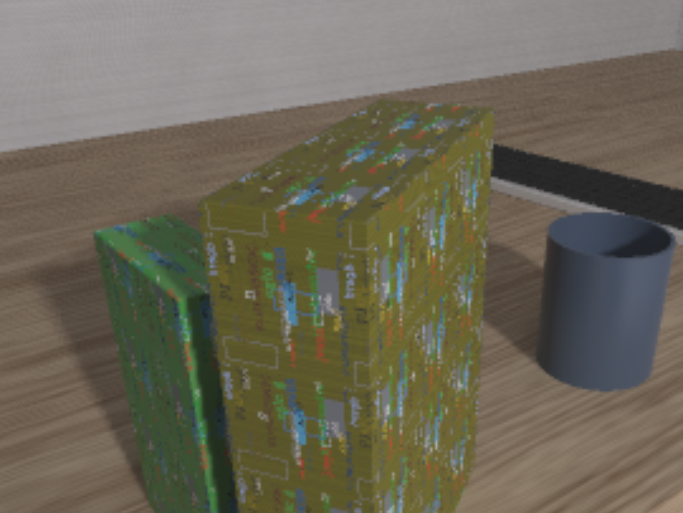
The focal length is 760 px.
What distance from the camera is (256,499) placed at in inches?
11.71

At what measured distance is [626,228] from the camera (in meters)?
0.55

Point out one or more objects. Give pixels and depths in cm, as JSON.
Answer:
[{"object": "mug", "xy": [603, 299], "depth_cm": 49.1}, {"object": "box", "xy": [175, 390], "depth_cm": 33.1}, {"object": "keyboard", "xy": [608, 193], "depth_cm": 85.2}]

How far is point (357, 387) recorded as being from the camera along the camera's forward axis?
10.03 inches

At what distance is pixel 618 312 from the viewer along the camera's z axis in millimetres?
492

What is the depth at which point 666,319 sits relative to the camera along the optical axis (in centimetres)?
61.0

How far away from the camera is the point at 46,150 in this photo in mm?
1134

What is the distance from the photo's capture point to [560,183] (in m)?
0.89

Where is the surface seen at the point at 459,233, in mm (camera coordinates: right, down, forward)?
(53, -9, 334)

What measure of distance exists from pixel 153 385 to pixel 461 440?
0.17 meters

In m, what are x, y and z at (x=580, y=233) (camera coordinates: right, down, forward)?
(0.181, -0.016, 0.560)

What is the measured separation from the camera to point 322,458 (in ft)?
0.90
